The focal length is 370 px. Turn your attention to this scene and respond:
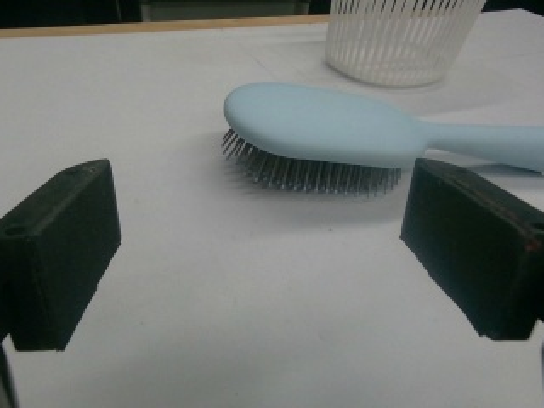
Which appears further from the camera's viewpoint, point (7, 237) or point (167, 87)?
point (167, 87)

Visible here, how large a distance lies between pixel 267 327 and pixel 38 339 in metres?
0.098

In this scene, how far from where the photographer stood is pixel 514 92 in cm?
37.7

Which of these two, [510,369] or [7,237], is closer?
[7,237]

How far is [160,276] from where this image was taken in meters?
0.162

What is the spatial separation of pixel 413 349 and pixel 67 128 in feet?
0.785

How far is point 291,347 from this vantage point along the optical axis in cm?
14.7

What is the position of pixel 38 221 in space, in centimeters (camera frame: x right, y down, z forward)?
(-4.4, 0.3, 6.6)

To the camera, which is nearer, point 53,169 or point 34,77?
point 53,169

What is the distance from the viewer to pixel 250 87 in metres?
0.209

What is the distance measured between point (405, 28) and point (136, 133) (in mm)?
232

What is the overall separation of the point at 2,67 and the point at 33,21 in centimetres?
141.5

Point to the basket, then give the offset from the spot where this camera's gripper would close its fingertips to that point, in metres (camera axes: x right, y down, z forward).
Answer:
(398, 38), offset (0.109, -0.134, 0.208)

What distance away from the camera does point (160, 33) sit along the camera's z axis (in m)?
0.395

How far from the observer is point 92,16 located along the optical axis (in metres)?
1.398

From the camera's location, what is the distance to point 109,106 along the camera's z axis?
0.871 feet

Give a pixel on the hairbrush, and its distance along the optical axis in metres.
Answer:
[361,130], 0.203 metres

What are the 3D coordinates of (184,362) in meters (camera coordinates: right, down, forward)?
(-0.033, 0.059, 0.135)

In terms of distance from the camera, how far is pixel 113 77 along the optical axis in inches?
11.81
